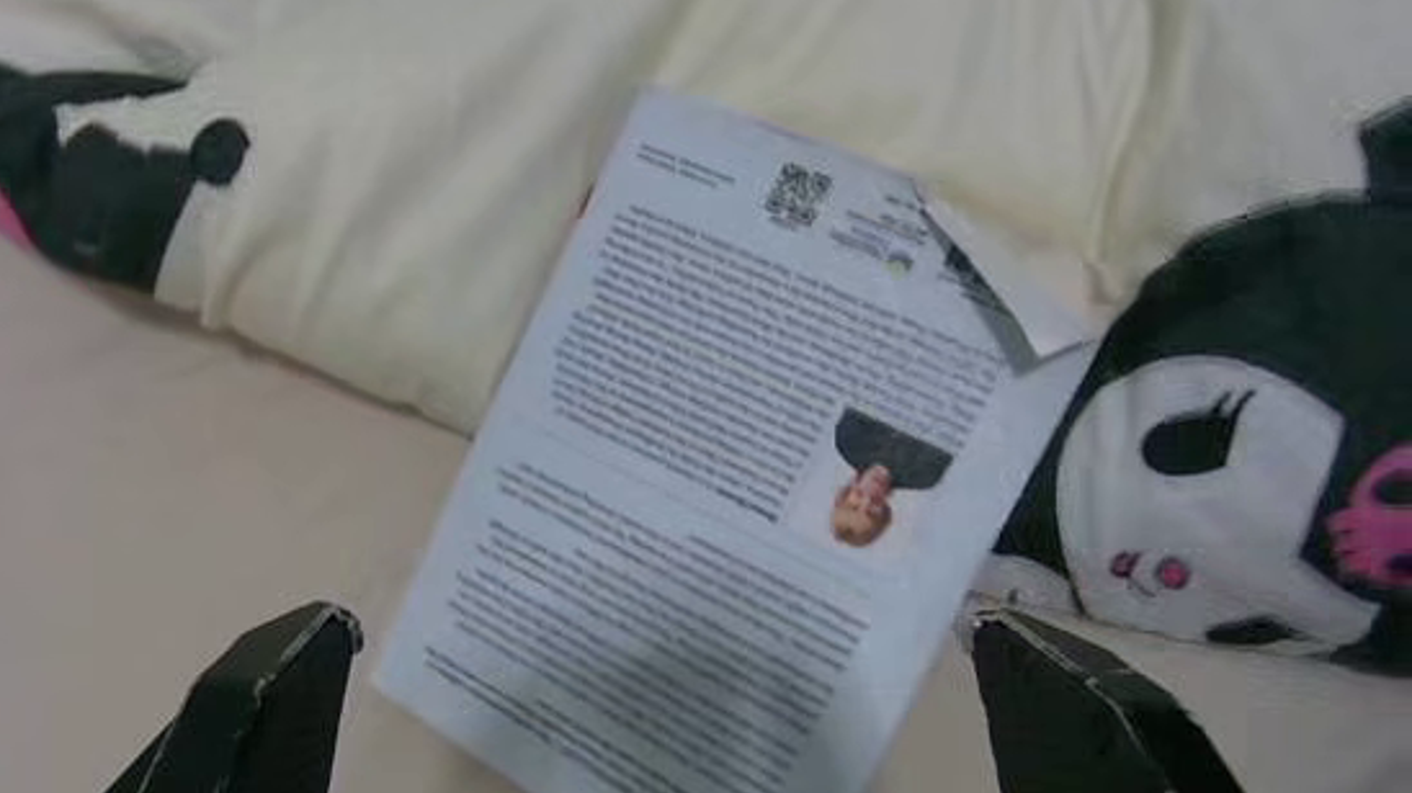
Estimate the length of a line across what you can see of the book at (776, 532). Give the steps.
Physical size ≈ 14.2 cm
Edge pixels: (502, 390), (950, 623)
Size in the image = √((950 - 502)² + (623 - 390)²) = 505 px
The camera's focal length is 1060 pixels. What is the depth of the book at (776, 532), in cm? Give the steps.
Distance = focal length × physical size / size in the image = 1060 × 14.2 / 505 = 29.8 cm
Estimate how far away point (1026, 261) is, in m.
0.276
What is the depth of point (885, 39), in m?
0.302
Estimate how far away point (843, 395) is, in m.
0.283
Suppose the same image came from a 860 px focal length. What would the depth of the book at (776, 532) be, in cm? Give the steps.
Distance = focal length × physical size / size in the image = 860 × 14.2 / 505 = 24.2 cm
